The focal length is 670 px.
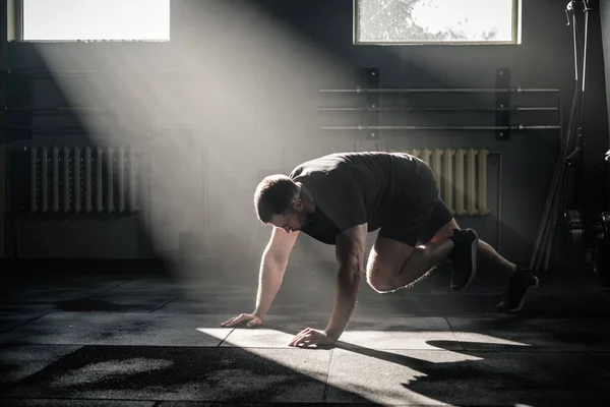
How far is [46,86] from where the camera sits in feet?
19.7

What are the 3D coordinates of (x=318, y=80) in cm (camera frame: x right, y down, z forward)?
(12, -106, 577)

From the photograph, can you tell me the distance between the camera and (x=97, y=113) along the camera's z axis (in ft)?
19.5

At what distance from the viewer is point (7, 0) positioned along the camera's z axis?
20.0 ft

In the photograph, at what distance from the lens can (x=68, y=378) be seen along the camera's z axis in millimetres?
2242

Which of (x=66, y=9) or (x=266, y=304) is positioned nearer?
(x=266, y=304)

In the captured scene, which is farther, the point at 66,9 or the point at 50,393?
the point at 66,9

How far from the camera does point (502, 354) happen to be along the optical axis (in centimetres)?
254

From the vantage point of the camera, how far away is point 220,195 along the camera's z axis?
5.87 metres

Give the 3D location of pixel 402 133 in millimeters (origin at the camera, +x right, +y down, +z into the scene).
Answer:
(838, -601, 5773)

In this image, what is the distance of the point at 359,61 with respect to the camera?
5750 mm

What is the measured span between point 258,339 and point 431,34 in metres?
3.85

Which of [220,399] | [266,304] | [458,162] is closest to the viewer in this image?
[220,399]

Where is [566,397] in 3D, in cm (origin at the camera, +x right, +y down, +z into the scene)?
(78, 58, 200)

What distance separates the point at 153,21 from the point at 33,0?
120 centimetres

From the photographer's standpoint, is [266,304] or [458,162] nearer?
[266,304]

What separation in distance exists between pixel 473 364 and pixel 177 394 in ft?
3.45

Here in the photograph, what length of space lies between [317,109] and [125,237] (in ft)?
6.79

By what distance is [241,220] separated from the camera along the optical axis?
19.1ft

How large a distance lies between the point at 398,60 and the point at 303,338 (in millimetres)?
3707

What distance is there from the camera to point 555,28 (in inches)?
223

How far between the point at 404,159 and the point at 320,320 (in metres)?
0.94

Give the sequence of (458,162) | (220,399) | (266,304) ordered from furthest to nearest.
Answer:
1. (458,162)
2. (266,304)
3. (220,399)
